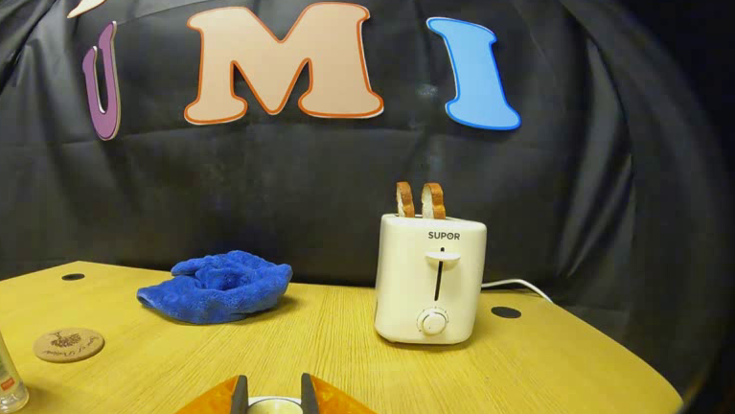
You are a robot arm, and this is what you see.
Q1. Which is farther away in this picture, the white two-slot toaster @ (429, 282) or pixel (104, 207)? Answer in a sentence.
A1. Between pixel (104, 207) and the white two-slot toaster @ (429, 282), the one that lies farther from the camera is pixel (104, 207).

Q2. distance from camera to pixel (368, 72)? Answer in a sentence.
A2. Pixel (368, 72) lies at roughly 57.2 centimetres from the camera.

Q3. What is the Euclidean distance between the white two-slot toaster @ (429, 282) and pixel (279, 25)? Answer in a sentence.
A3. distance from the white two-slot toaster @ (429, 282) to pixel (279, 25) is roughly 61.6 centimetres

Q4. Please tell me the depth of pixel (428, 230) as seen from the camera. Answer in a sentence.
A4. The distance from the camera to pixel (428, 230) is 36.6 centimetres.

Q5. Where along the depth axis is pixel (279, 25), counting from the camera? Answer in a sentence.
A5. Relative to the camera, pixel (279, 25) sits at a depth of 53.9 centimetres.

